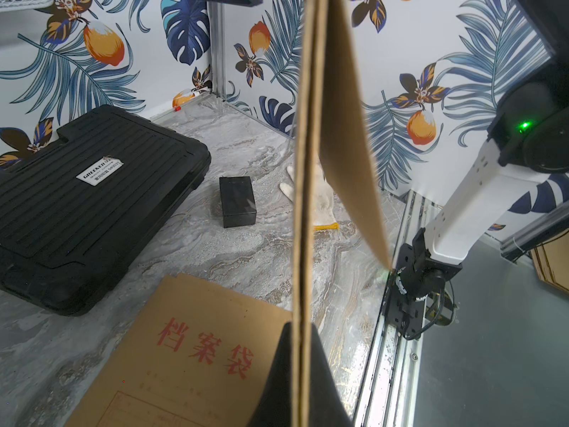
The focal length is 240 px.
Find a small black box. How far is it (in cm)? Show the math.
Pixel: (237, 201)
Edge pixels: (235, 177), (240, 226)
Size in pixels = √((240 - 235)² + (226 - 177)²) = 49 px
Physical size ≈ 10.9 cm
Depth = focal length × physical size / size in pixels = 240 × 10.9 / 49 = 53.4 cm
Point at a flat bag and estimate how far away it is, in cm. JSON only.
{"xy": [187, 351], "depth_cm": 36.8}
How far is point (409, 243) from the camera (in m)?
0.602
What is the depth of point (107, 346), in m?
0.351
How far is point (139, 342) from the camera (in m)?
0.361
